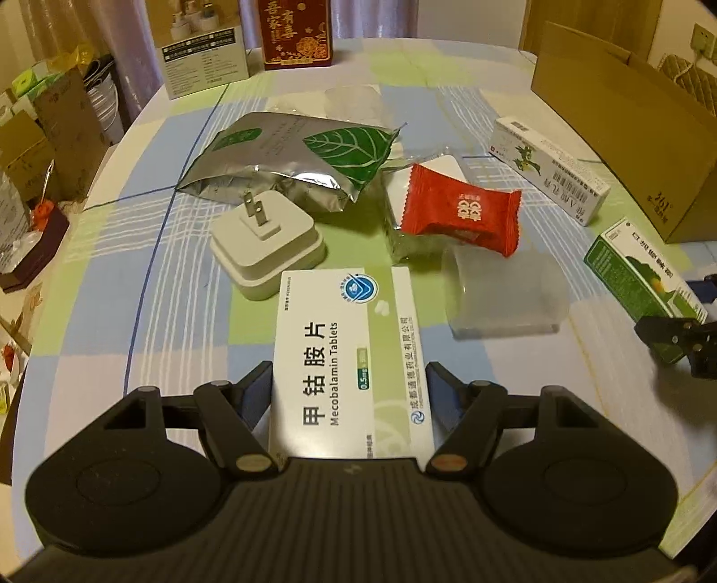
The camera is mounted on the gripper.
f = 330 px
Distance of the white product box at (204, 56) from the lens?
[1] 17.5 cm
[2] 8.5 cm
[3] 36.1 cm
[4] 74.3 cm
3
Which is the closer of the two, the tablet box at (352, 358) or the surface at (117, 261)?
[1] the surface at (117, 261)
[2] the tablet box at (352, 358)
2
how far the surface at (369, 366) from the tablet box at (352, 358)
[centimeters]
0.8 cm
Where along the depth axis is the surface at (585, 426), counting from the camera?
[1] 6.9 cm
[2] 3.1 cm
1
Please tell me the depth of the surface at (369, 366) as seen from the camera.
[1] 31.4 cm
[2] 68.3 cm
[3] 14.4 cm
3
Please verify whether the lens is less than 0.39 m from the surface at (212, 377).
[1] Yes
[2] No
1
